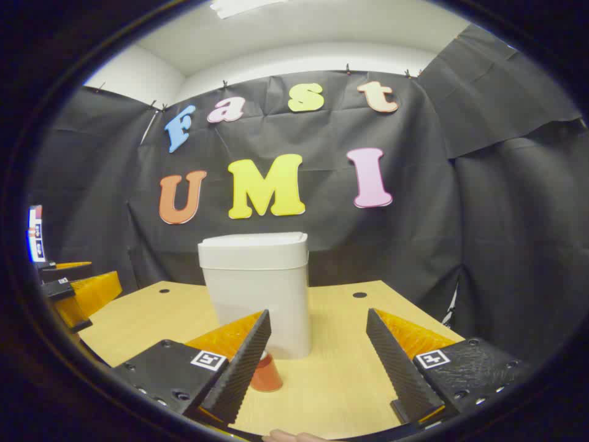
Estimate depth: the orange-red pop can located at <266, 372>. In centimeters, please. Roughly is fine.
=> 20 cm
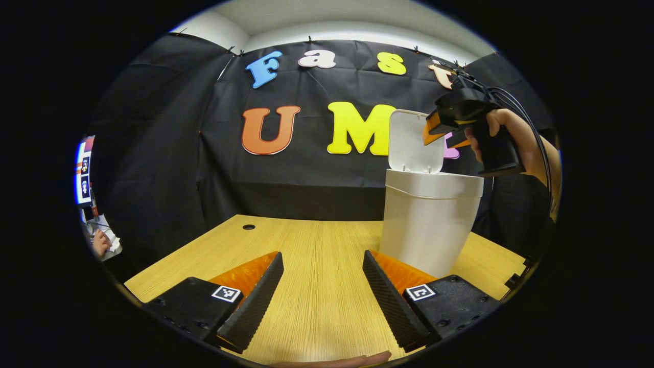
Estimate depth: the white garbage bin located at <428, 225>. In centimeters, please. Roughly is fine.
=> 23 cm
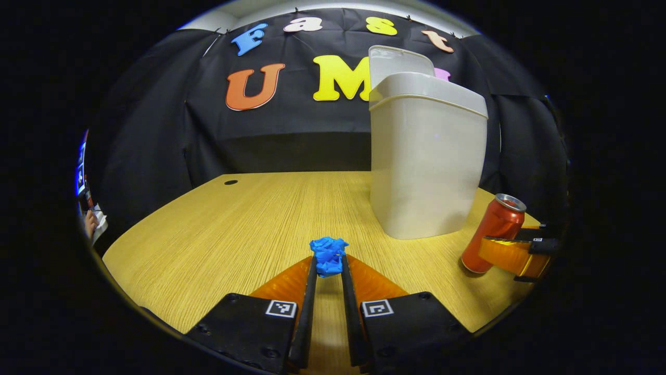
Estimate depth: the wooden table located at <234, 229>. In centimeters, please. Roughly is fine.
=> 25 cm
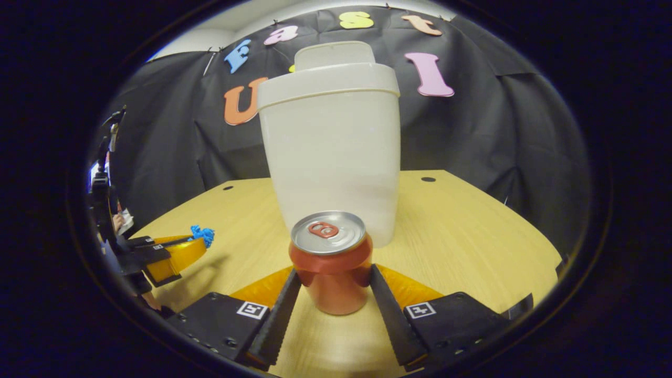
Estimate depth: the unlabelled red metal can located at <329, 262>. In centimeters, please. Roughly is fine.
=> 9 cm
